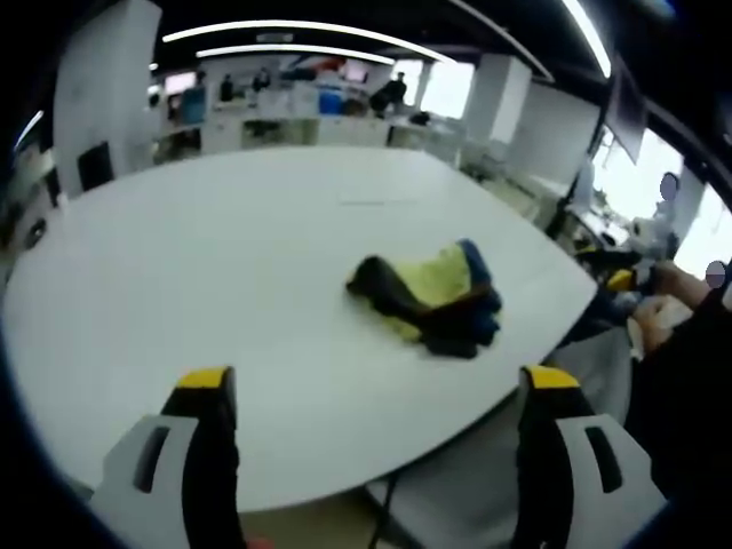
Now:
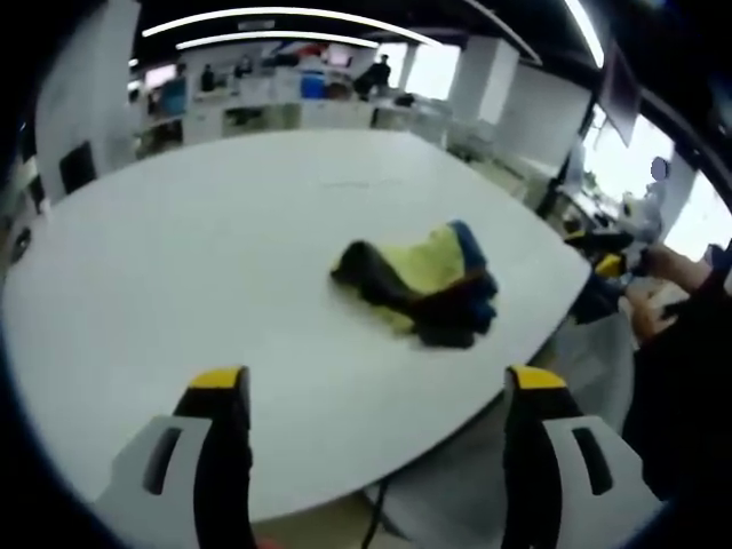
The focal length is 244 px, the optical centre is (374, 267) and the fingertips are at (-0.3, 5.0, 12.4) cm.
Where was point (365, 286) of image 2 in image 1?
[377, 298]
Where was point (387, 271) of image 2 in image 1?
[398, 285]
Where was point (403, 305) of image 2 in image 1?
[411, 317]
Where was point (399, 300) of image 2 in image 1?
[408, 311]
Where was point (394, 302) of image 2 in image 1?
[403, 313]
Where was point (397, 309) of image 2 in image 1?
[406, 320]
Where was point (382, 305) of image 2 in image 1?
[392, 316]
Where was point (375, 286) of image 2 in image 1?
[387, 298]
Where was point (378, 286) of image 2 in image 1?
[389, 298]
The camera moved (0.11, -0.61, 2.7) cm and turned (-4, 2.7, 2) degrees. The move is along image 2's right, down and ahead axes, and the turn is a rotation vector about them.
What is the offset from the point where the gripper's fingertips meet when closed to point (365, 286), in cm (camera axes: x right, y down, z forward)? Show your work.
Match in image 1: (377, 298)
Lens distortion: small
With the camera's turn undone = (377, 298) rotated by (4, -2.7, -2) degrees = (366, 281)
Disparity in y = 281 - 286 = -5 px, too small to triangulate
Depth ≈ 32.7 cm
Right of the camera = (x - centre x) * depth / focal length = (365 - 374) * 32.7 / 244 = -1.2 cm
Down from the camera = (y - centre y) * depth / focal length = (286 - 267) * 32.7 / 244 = 2.5 cm
From the fingertips = (right, down, depth) - fingertips = (-1.2, 2.5, 32.7) - (-0.3, 5.0, 12.4) = (-0.9, -2.5, 20.3) cm
If I closed now, would that point be between the fingertips? no
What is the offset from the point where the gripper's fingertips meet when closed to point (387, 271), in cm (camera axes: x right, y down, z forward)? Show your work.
Match in image 1: (398, 285)
Lens distortion: small
With the camera's turn undone = (398, 285) rotated by (4, -2.7, -2) degrees = (387, 267)
Disparity in y = 267 - 271 = -4 px, too small to triangulate
Depth ≈ 34.3 cm
Right of the camera = (x - centre x) * depth / focal length = (387 - 374) * 34.3 / 244 = 1.8 cm
Down from the camera = (y - centre y) * depth / focal length = (271 - 267) * 34.3 / 244 = 0.6 cm
From the fingertips = (right, down, depth) - fingertips = (1.8, 0.6, 34.3) - (-0.3, 5.0, 12.4) = (2.1, -4.4, 21.9) cm
If I closed now, would that point be between the fingertips? no
